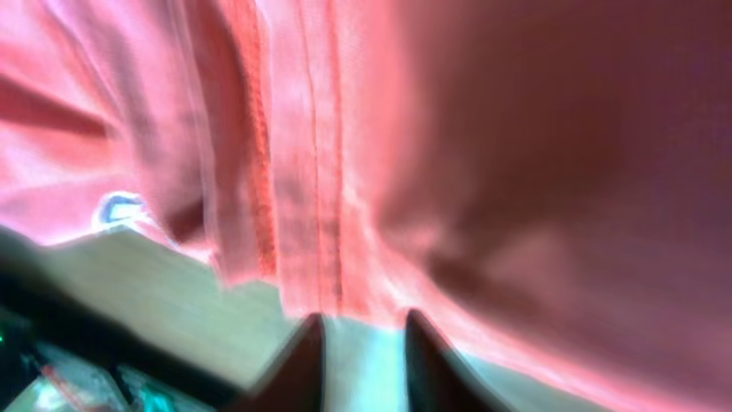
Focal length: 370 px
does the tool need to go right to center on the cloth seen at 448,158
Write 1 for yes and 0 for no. 1
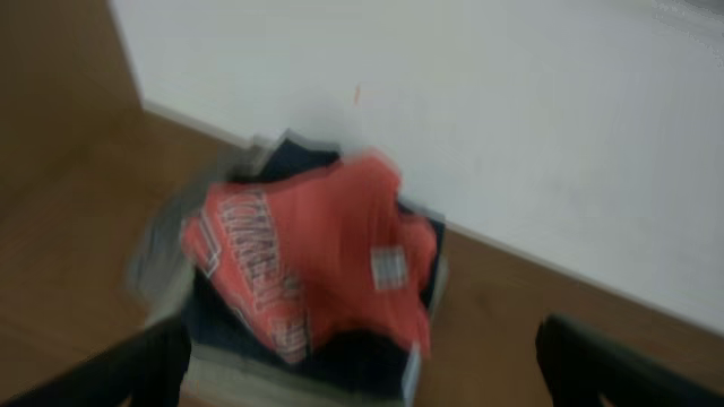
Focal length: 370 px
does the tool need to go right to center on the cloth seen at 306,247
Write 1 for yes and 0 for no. 0
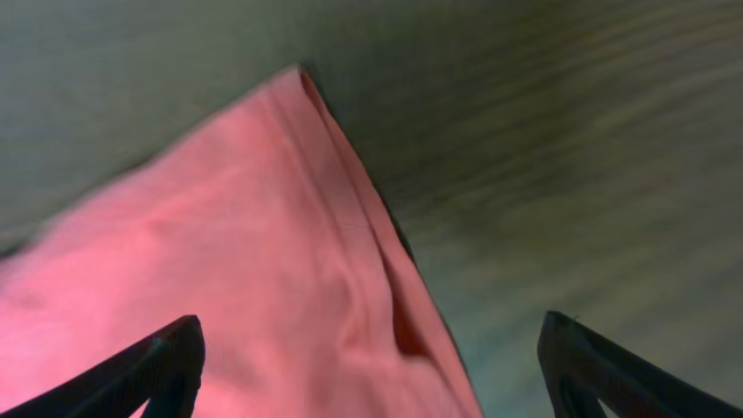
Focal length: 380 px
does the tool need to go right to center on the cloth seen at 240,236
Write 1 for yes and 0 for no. 0
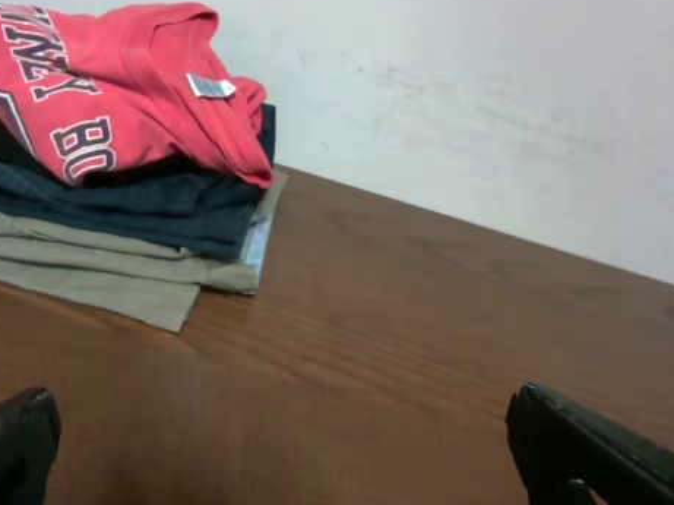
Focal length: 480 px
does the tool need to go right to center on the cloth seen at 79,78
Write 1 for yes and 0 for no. 0
